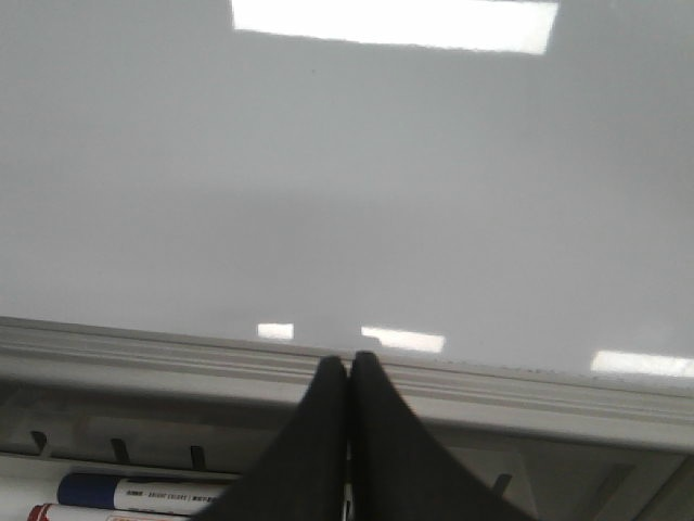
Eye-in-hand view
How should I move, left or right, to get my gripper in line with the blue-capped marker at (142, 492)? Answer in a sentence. To center on the blue-capped marker at (142, 492), the arm must translate left.
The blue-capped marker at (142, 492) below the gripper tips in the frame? Yes.
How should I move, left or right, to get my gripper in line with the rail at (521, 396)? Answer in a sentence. To center on the rail at (521, 396), the arm must translate right.
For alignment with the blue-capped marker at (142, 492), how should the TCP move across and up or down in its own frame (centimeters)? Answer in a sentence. Move the gripper 10.7 centimeters to the left and 14.4 centimeters down.
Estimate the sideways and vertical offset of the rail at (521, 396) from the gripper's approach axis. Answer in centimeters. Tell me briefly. Shift 5.3 centimeters to the right and 3.1 centimeters down.
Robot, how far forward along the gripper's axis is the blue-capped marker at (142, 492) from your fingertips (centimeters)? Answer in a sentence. Along the gripper's pointing direction, the blue-capped marker at (142, 492) lies ahead of the fingertips by 11.8 centimeters.
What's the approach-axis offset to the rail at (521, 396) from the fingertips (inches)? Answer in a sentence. The approach depth from the fingertips to the rail at (521, 396) is about 1.6 inches.
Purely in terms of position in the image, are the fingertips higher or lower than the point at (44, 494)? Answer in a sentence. The fingertips are higher in the image.
